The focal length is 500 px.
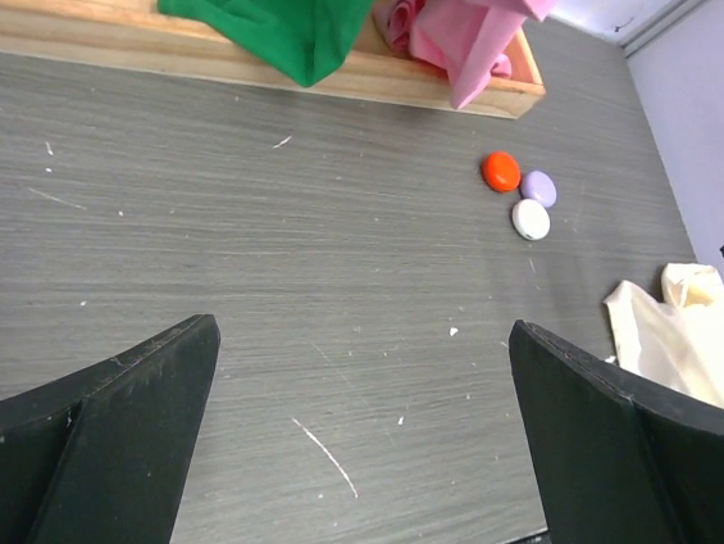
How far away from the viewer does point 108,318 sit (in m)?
0.345

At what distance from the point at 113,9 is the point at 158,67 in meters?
0.058

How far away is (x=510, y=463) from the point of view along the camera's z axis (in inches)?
18.44

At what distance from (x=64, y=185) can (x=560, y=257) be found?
0.517 metres

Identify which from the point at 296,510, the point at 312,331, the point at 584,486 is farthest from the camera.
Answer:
the point at 312,331

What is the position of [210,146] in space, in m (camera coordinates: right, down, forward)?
(-0.128, -0.106, 0.427)

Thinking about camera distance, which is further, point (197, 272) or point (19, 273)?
point (197, 272)

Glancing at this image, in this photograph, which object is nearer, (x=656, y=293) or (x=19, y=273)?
(x=19, y=273)

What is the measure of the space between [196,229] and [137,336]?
95mm

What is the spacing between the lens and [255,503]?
352 mm

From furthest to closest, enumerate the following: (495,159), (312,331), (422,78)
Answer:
(495,159), (422,78), (312,331)

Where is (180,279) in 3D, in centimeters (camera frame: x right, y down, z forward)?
(-13.6, 0.5, 37.8)

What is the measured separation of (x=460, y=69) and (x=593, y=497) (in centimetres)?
42.4

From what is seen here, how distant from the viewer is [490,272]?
0.539m

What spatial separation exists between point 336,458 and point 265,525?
0.228ft

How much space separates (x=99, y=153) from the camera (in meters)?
0.380

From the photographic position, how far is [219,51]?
417mm

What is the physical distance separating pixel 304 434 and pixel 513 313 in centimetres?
26.6

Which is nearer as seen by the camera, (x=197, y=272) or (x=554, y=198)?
(x=197, y=272)

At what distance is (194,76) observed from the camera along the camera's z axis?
1.439ft

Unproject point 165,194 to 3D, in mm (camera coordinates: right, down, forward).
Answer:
(-153, -61, 395)

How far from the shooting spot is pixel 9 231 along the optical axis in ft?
1.096

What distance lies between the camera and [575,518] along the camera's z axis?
0.102m
